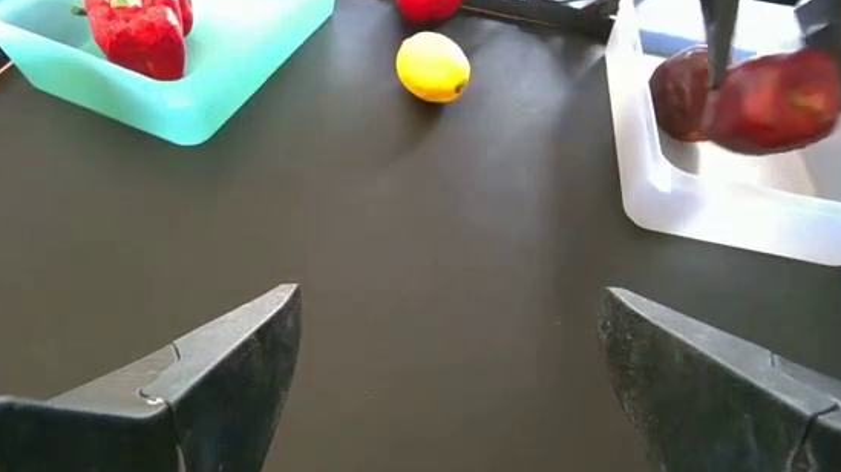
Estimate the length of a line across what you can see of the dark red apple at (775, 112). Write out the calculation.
True span ≈ 5.7 cm
Endpoints: (765, 56), (782, 150)
Apparent span = √((782 - 765)² + (150 - 56)²) = 96 px
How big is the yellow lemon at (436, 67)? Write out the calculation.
True span ≈ 6.0 cm
Endpoints: (397, 67), (469, 67)
Apparent span = 469 - 397 = 72 px
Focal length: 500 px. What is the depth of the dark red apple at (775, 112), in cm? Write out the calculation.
Depth = focal length × true span / apparent span = 500 × 5.7 / 96 = 29.7 cm
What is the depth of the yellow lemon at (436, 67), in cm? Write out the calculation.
Depth = focal length × true span / apparent span = 500 × 6.0 / 72 = 41.7 cm
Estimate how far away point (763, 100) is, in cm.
29.0
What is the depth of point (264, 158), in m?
0.374
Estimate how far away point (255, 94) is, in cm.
41.8
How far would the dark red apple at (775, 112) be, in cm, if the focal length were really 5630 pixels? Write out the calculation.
Depth = focal length × true span / apparent span = 5630 × 5.7 / 96 = 334.3 cm
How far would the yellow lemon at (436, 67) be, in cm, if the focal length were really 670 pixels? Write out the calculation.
Depth = focal length × true span / apparent span = 670 × 6.0 / 72 = 55.8 cm
